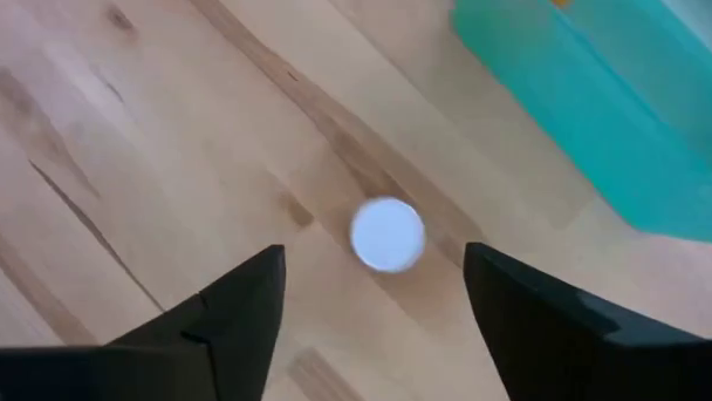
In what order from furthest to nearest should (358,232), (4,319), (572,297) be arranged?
(4,319) > (358,232) > (572,297)

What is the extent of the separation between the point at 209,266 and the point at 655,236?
23.3 cm

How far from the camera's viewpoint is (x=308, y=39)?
0.675 feet

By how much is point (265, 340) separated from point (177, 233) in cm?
12.5

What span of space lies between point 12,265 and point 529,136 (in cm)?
27.4

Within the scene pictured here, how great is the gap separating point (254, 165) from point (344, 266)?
0.07 m

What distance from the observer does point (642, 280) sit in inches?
7.90

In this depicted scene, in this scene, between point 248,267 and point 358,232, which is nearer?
point 248,267

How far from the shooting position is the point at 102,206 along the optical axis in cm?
19.0

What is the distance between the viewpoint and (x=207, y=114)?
19.8 centimetres

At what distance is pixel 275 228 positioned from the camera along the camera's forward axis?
0.19 m

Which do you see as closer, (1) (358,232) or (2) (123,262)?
(1) (358,232)

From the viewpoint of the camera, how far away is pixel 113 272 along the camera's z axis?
0.611 feet

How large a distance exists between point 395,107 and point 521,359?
15.0 centimetres

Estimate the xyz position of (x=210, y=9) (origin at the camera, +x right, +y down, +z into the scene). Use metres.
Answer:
(-0.080, -0.104, 0.205)

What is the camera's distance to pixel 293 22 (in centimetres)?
20.6

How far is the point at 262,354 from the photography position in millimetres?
86

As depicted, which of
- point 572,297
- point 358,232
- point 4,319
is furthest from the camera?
point 4,319

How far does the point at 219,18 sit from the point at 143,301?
0.504ft

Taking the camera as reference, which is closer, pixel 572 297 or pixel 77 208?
pixel 572 297

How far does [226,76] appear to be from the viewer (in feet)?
0.66

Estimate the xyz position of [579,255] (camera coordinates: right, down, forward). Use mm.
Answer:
(116, 28, 200)

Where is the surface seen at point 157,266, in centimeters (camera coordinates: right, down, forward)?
(-9.9, 3.3, 18.8)
